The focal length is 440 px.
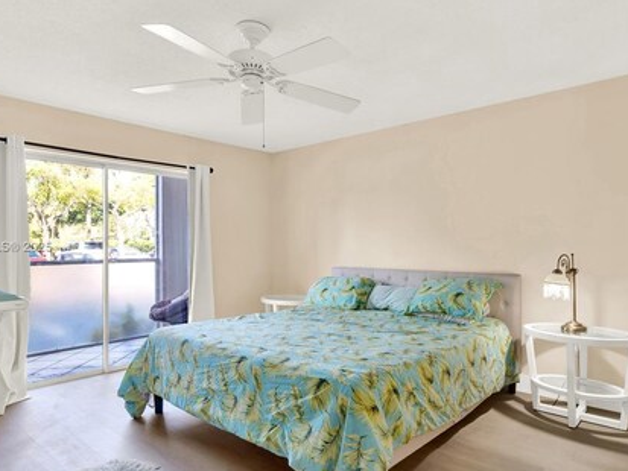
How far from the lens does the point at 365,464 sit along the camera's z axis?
5.84 ft

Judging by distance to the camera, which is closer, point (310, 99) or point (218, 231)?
point (310, 99)

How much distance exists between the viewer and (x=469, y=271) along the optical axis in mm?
3784

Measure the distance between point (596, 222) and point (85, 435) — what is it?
3796 millimetres

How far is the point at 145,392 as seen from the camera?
3.03 metres

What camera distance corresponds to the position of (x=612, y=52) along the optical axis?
264cm

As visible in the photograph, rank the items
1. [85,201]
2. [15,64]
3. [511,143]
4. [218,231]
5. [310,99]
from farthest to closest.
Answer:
1. [218,231]
2. [85,201]
3. [511,143]
4. [15,64]
5. [310,99]

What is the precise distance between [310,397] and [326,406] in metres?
0.09

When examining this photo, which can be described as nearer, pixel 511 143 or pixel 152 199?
pixel 511 143

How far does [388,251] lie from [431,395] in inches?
89.0

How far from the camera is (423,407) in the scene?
2.21 metres

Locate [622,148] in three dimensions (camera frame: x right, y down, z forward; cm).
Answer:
(222, -63, 299)

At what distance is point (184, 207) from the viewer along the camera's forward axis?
194 inches

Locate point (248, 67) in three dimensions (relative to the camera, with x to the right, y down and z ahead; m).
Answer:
(-0.34, -0.88, 2.35)

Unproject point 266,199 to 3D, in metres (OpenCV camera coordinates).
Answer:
(-0.59, -0.45, 5.67)

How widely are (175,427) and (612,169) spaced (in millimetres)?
3540

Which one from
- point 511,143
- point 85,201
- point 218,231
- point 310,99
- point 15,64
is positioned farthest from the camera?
point 218,231

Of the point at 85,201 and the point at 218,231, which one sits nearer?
the point at 85,201

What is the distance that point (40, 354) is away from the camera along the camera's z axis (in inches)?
166

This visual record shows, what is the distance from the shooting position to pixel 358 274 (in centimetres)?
462

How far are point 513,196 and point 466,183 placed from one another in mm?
448

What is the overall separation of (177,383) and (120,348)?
2104 millimetres

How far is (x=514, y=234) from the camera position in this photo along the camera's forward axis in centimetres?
352
